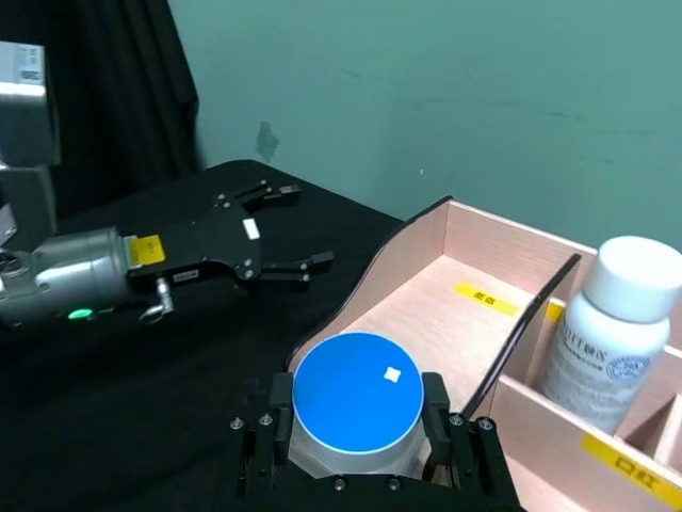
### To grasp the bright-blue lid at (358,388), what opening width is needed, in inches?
~1.8 inches

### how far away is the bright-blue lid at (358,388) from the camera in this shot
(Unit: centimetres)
~15.0 centimetres

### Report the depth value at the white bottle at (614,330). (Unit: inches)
~7.5 inches

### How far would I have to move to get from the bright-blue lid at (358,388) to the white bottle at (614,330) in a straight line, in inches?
~5.0 inches

